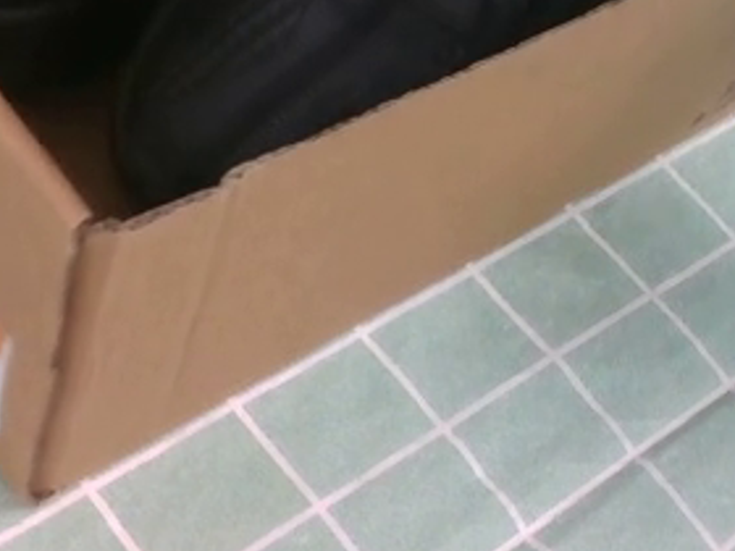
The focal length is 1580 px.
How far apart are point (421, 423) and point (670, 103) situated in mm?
130

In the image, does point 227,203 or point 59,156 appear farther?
point 59,156

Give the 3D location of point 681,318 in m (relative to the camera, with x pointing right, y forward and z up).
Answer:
(0.101, 0.506, -0.014)

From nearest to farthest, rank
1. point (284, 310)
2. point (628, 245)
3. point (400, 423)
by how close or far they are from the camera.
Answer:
point (284, 310) → point (400, 423) → point (628, 245)

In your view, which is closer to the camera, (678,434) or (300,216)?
(300,216)

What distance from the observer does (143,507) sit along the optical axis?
430mm

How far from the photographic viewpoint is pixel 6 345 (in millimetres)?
376

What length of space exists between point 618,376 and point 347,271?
10.8 centimetres

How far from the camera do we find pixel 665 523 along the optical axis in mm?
462

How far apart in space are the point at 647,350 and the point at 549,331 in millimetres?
32

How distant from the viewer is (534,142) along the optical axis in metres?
0.44

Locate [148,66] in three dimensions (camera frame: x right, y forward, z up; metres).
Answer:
(-0.061, 0.448, 0.059)

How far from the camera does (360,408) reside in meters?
0.46

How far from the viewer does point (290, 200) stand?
0.36 m

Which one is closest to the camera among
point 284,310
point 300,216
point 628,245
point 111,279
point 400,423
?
point 111,279

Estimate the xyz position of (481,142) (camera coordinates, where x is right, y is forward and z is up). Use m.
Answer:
(0.030, 0.411, 0.035)

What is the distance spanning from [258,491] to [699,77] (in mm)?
187

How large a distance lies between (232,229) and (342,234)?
0.05 meters

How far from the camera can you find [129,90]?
1.486 ft

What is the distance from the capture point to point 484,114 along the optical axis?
39.5 centimetres

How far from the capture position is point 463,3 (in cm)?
44.1

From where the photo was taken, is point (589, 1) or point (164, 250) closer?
point (164, 250)

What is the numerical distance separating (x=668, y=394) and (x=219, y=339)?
0.505ft
